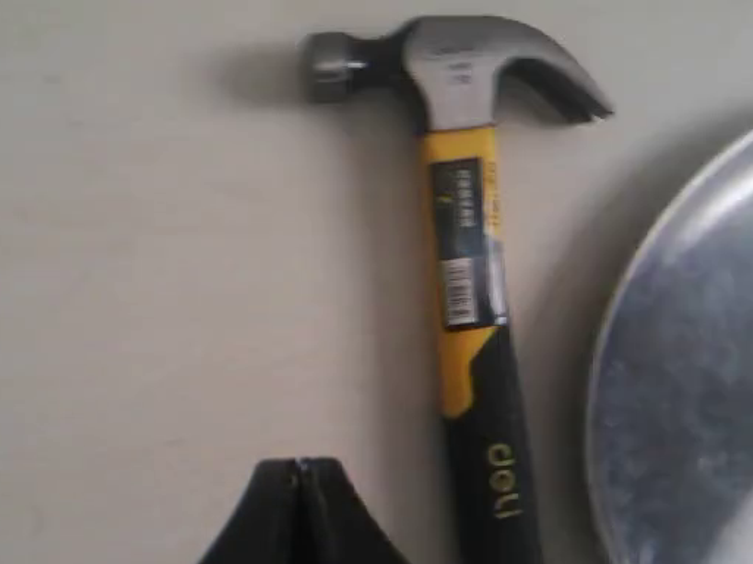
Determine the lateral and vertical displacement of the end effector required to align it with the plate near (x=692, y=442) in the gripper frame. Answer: It's 160 mm to the right and 78 mm down.
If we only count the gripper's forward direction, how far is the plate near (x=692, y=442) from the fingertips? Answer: I'd say 158 mm.
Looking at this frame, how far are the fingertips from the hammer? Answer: 155 mm from the fingertips.
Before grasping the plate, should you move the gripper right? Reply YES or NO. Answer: YES
